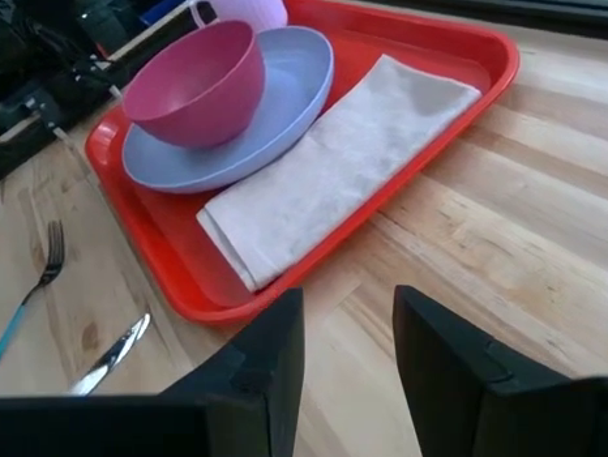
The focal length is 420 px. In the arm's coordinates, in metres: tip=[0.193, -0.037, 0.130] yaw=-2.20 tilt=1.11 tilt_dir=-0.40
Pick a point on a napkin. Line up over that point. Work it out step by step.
Napkin: pixel (270, 217)
Where the gripper would land: (450, 441)
Error right in the image ≈ -0.103 m
Error up in the image ≈ 0.174 m
Image right, in the arm's axes = (cos(yaw), sin(yaw)) = (cos(-2.20), sin(-2.20)) = (-0.589, -0.808)
Image up, in the arm's axes = (-sin(yaw), cos(yaw)) = (0.808, -0.589)
Move = error right · image right + error up · image up = -0.103 · (-0.589, -0.808) + 0.174 · (0.808, -0.589) = (0.201, -0.019) m
Target = tip + move = (0.193, -0.037) + (0.201, -0.019) = (0.394, -0.056) m
Distance to move = √(0.201² + (-0.019)²) = 0.202 m
Lined up to begin with (within 0.02 m)? 0.202 ≥ 0.02, so no
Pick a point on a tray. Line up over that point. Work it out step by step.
Tray: pixel (465, 52)
Where the gripper would land: (450, 441)
Error right in the image ≈ 0.083 m
Error up in the image ≈ 0.320 m
Image right, in the arm's axes = (cos(yaw), sin(yaw)) = (cos(-2.20), sin(-2.20)) = (-0.589, -0.808)
Image up, in the arm's axes = (-sin(yaw), cos(yaw)) = (0.808, -0.589)
Move = error right · image right + error up · image up = 0.083 · (-0.589, -0.808) + 0.320 · (0.808, -0.589) = (0.210, -0.256) m
Target = tip + move = (0.193, -0.037) + (0.210, -0.256) = (0.403, -0.293) m
Distance to move = √(0.210² + (-0.256)²) = 0.331 m
Lined up to begin with (within 0.02 m)? 0.331 ≥ 0.02, so no
